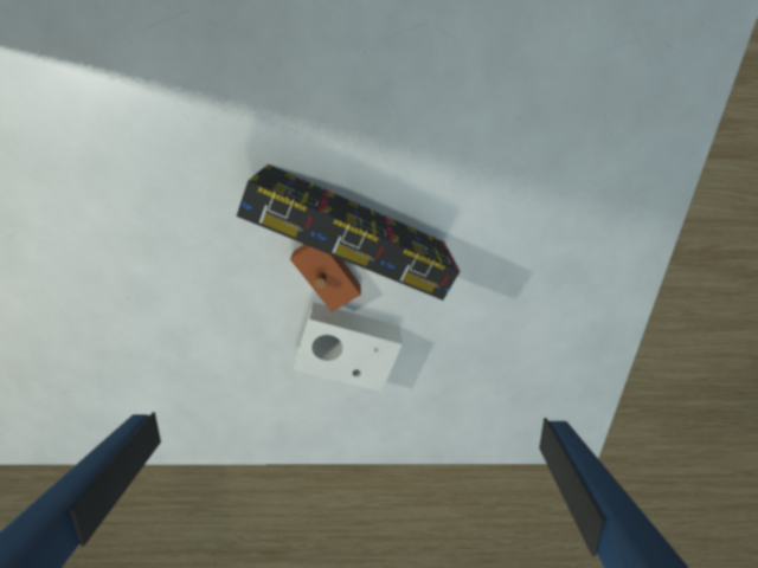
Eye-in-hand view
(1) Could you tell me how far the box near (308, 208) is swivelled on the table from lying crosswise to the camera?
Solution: About 25°.
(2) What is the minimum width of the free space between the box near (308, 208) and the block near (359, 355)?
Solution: About 8 cm.
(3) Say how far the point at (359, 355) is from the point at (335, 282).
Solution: About 8 cm.
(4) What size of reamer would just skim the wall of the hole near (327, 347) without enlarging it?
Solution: About 3 cm.
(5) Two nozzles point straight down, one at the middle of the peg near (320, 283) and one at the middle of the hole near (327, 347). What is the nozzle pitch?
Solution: About 8 cm.
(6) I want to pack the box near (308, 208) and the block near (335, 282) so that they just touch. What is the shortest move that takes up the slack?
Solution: About 1 cm.
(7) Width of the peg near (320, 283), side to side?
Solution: About 1 cm.
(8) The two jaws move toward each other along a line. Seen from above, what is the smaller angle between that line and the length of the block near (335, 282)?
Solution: About 57°.
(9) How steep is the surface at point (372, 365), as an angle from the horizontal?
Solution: About 0°.
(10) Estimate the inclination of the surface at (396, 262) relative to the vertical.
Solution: About 90°.
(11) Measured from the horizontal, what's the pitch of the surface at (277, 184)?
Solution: About 90°.
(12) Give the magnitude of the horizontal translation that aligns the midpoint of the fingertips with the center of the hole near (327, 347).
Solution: About 16 cm.
